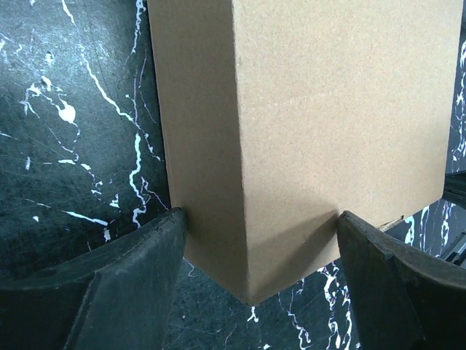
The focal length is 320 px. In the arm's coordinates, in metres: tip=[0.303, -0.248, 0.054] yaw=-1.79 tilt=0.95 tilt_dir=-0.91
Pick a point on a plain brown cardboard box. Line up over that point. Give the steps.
Plain brown cardboard box: pixel (306, 83)
Going straight down, the gripper lands at: (260, 215)
Gap right in the picture: about 0.004 m
Gap up in the picture: about 0.059 m
Picture right, in the arm's axes = (cos(yaw), sin(yaw)) = (cos(-1.79), sin(-1.79)) = (-0.217, -0.976)
Picture up, in the arm's axes = (-sin(yaw), cos(yaw)) = (0.976, -0.217)
Move = gap right * picture right + gap up * picture up = 0.004 * (-0.217, -0.976) + 0.059 * (0.976, -0.217) = (0.057, -0.017) m
Target = tip + move = (0.303, -0.248) + (0.057, -0.017) = (0.360, -0.265) m
Distance to move = sqrt(0.057^2 + (-0.017)^2) = 0.059 m
Lined up before moving (within 0.02 m)? 0.059 >= 0.02, so no
